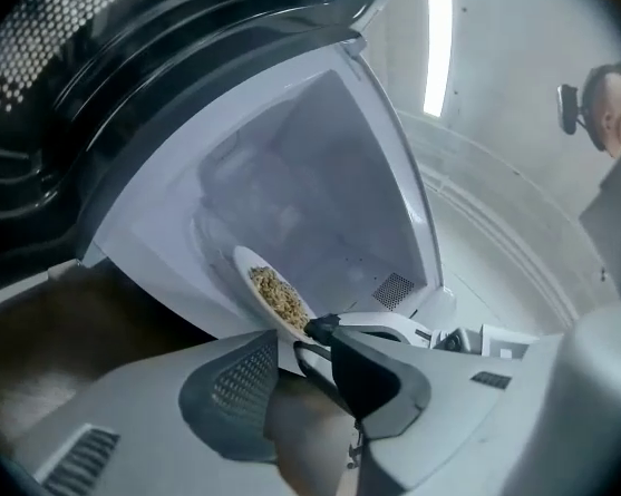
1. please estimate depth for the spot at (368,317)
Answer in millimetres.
148 mm
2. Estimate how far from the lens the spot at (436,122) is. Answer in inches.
61.8 in
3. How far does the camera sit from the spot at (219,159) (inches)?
9.1 in
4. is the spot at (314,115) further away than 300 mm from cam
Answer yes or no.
no
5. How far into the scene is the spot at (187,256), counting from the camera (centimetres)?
11.1 cm
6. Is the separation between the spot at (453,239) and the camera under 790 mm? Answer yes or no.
no
